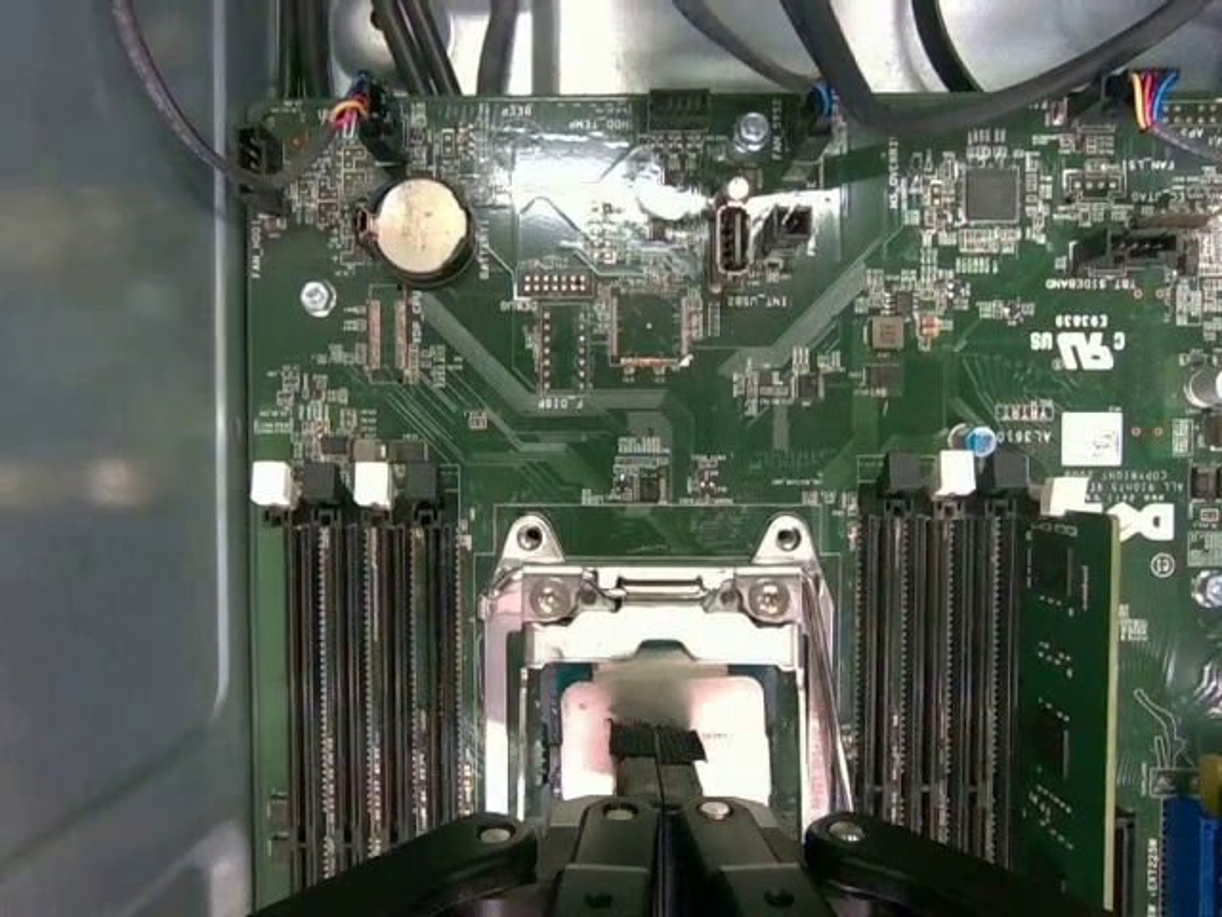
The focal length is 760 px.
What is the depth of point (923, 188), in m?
0.164
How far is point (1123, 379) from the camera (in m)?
0.164
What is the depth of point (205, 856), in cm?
15.6
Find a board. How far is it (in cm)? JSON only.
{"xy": [625, 390], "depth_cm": 16.6}
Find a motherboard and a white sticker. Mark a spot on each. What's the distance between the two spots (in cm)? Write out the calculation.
Motherboard: pixel (760, 390), depth: about 16.6 cm
White sticker: pixel (1093, 434), depth: about 16.4 cm
Gap in the image plane: about 7.4 cm
Depth gap = 16.6 - 16.4 = 0.2 cm
Distance = sqrt(gap in the image plane^2 + depth gap^2) = sqrt(7.4^2 + 0.2^2) = 7.4 cm
